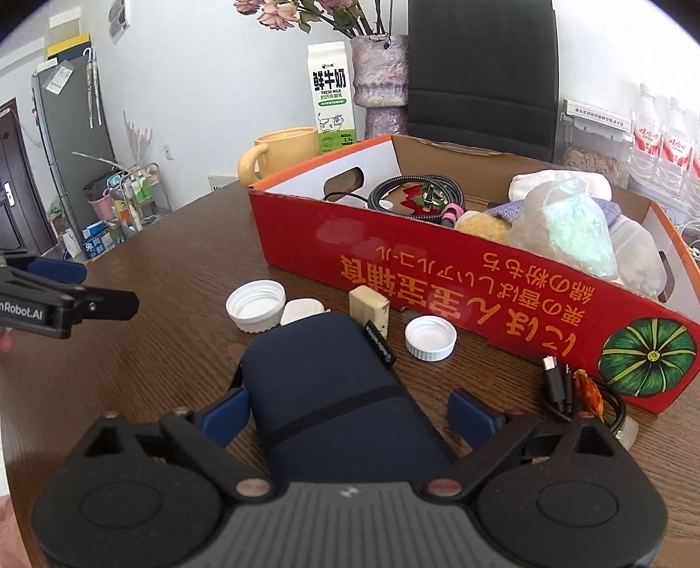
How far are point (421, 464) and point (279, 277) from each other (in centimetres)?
19.6

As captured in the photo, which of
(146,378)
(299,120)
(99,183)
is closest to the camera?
(146,378)

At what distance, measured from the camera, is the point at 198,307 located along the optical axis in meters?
0.24

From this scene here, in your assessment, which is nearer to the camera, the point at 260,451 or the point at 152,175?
the point at 260,451

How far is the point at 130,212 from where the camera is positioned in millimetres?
1422

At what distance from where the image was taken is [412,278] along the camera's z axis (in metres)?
0.19

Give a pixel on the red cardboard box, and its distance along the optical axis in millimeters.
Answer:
(459,271), 166 millimeters

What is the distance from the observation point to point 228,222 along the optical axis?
14.66 inches

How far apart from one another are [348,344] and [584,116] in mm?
436

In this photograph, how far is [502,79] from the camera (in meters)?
0.36

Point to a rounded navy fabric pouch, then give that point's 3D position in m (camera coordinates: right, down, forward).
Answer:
[332, 384], at (-0.008, 0.031, 0.142)

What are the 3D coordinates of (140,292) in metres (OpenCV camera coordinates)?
(-0.207, -0.023, 0.272)

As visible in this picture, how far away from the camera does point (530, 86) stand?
0.34 meters

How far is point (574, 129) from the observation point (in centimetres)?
33.2

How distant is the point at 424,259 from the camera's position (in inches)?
6.91

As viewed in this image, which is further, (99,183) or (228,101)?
(99,183)

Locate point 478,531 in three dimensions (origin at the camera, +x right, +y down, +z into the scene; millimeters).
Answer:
(21, 36, 43)

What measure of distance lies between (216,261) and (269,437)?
0.721 ft

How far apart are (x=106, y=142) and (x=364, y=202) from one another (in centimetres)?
278.1
